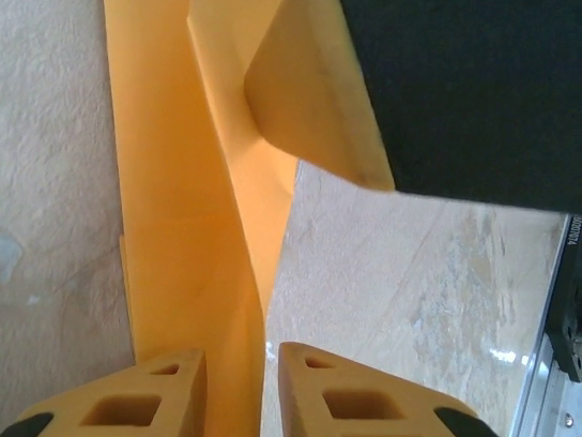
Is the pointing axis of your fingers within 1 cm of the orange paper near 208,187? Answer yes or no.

no

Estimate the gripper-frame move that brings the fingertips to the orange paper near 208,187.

0.8 cm to the left, 3.2 cm up and 2.5 cm forward

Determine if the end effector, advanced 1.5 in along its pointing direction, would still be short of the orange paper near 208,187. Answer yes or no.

no

